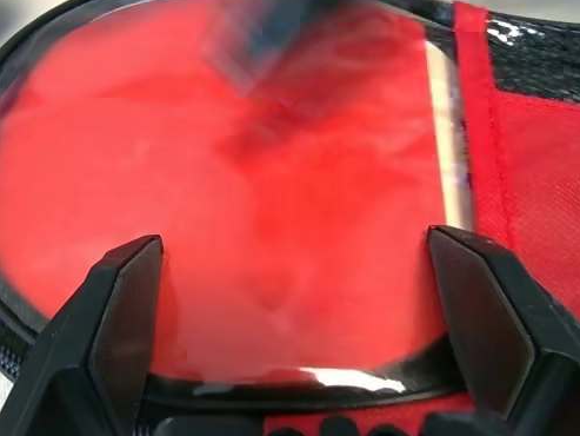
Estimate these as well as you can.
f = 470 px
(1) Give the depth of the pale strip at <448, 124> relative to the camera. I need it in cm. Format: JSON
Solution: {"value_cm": 15.6}
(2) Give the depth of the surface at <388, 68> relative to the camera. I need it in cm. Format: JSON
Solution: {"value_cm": 16.9}
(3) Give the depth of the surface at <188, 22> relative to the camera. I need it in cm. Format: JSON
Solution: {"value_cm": 17.7}
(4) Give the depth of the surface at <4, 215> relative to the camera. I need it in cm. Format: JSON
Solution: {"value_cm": 12.5}
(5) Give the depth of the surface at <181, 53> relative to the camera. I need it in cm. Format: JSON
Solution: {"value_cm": 16.8}
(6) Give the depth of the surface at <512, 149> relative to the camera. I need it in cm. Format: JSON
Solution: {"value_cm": 14.8}
